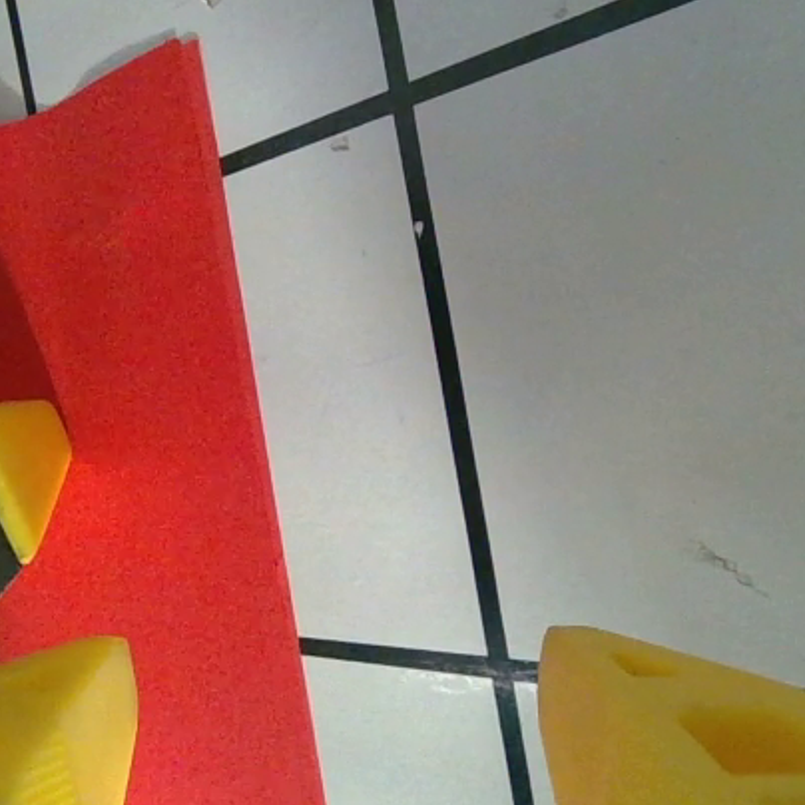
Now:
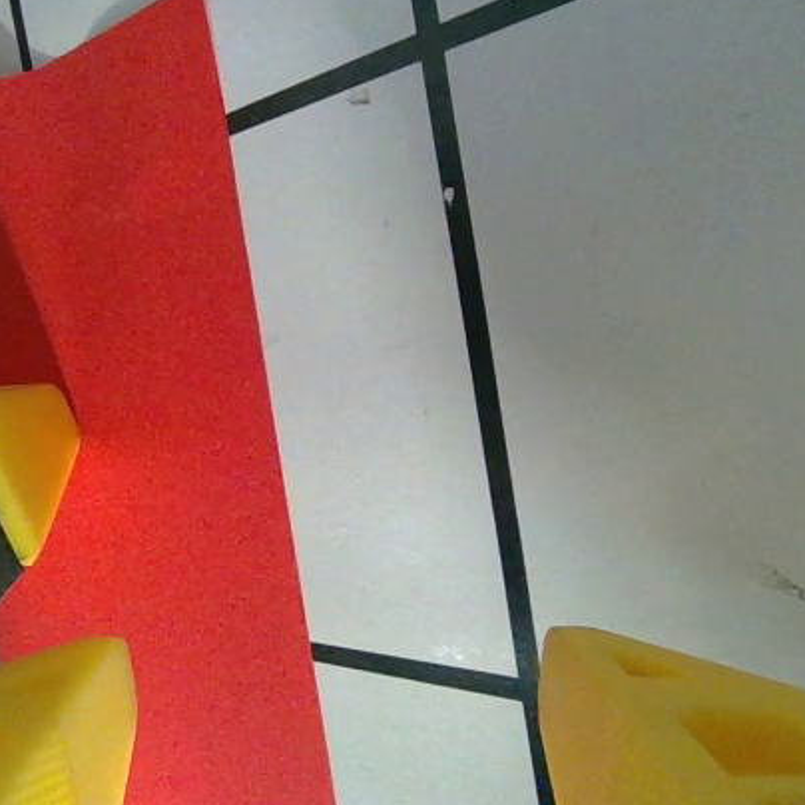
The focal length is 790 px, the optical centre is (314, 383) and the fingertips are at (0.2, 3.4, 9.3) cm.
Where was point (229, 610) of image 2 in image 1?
[221, 608]
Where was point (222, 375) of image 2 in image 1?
[210, 391]
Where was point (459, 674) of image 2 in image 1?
[435, 657]
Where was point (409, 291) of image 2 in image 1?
[385, 312]
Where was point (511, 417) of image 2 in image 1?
[477, 421]
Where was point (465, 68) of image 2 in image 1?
[431, 120]
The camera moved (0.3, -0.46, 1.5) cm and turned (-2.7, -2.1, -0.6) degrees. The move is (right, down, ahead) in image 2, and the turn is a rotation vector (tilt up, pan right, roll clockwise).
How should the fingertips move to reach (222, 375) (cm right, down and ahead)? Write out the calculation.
Same point in image 1: (210, 391)
Lens distortion: small
Without the rotation = (210, 391) rotated by (2.7, 2.1, 0.6) degrees = (239, 353)
Shift in y = 353 - 375 = -22 px
Pixels from centre = 353 - 383 = -30 px
Depth = (focal length * move down - pixels from centre * move ahead) / shift = (790 * (-0.46) - (-30) * 1.5) / (-22) = (-363.4 - (-45)) / (-22) = -318.4 / (-22) = 14.5 cm
Right of the camera = (x - centre x) * depth / focal length = (222 - 314) * 14.5 / 790 = -1.7 cm
Down from the camera = (y - centre y) * depth / focal length = (375 - 383) * 14.5 / 790 = -0.1 cm
Offset = (right, down, depth) - fingertips = (-1.7, -0.1, 14.5) - (0.2, 3.4, 9.3) = (-1.9, -3.5, 5.2) cm
Between the fingers? no
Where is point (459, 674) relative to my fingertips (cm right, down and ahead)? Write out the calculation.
Same point in image 1: (435, 657)
Lens distortion: small
Without the rotation = (435, 657) rotated by (2.7, 2.1, 0.6) degrees = (460, 619)
Shift in y = 619 - 674 = -55 px
Pixels from centre = 619 - 383 = 236 px
Depth = (focal length * move down - pixels from centre * move ahead) / shift = (790 * (-0.46) - 236 * 1.5) / (-55) = (-363.4 - 354) / (-55) = -717.4 / (-55) = 13.0 cm
Right of the camera = (x - centre x) * depth / focal length = (459 - 314) * 13.0 / 790 = 2.4 cm
Down from the camera = (y - centre y) * depth / focal length = (674 - 383) * 13.0 / 790 = 4.8 cm
Offset = (right, down, depth) - fingertips = (2.4, 4.8, 13.0) - (0.2, 3.4, 9.3) = (2.2, 1.4, 3.7) cm
Between the fingers? no
